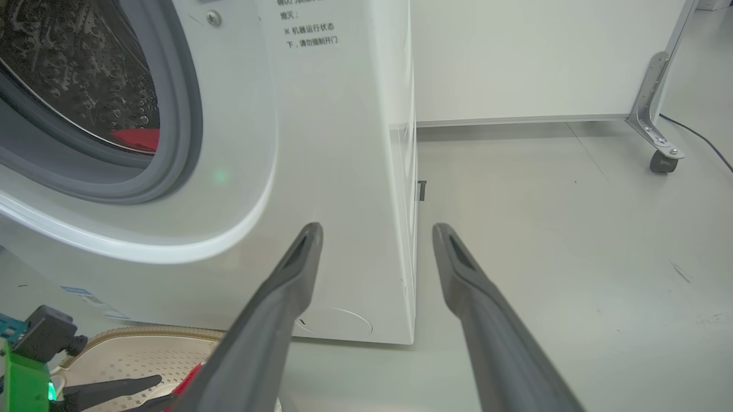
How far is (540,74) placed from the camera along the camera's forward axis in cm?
63.6

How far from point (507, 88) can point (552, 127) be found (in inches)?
9.59

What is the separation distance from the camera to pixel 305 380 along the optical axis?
403 millimetres

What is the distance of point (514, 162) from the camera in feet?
2.32

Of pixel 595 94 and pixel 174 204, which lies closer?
pixel 174 204

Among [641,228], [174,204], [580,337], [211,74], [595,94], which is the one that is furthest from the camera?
[595,94]

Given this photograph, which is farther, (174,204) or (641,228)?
(641,228)

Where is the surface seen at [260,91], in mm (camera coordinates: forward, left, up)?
(187, 70, 91)

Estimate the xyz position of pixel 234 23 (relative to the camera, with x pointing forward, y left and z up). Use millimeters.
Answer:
(161, 77, 120)

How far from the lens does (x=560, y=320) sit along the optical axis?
0.40m

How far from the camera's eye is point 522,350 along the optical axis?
0.198 feet

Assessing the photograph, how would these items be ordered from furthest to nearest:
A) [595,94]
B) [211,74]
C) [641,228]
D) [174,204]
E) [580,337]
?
[595,94], [641,228], [580,337], [174,204], [211,74]

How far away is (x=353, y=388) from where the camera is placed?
38.4 centimetres

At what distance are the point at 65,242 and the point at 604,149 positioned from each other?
3.473 ft

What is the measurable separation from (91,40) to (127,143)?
27.8 cm

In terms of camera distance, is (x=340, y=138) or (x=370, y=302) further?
(x=370, y=302)

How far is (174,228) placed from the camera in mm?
305

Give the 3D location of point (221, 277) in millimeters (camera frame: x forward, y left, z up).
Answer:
(330, 170, -60)

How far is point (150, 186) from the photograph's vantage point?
26.2cm

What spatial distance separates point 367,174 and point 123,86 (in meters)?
0.53

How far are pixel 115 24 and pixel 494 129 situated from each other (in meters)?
0.91

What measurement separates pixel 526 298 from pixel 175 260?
493 mm

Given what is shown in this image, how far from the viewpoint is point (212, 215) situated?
282 mm
